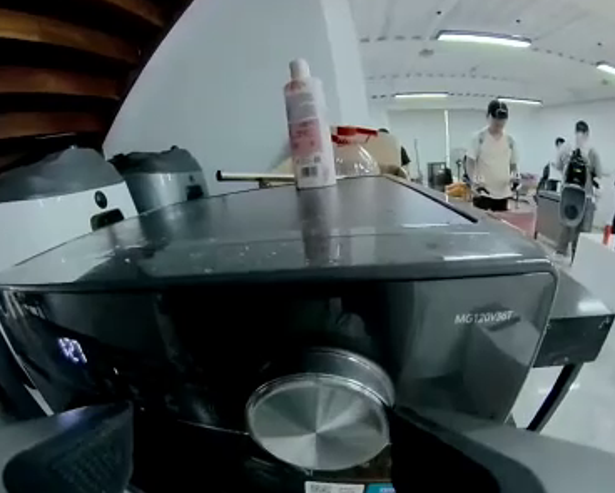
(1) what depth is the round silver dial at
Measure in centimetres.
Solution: ~8.9 centimetres
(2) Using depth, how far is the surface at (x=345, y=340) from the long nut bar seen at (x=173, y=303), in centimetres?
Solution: long nut bar not found
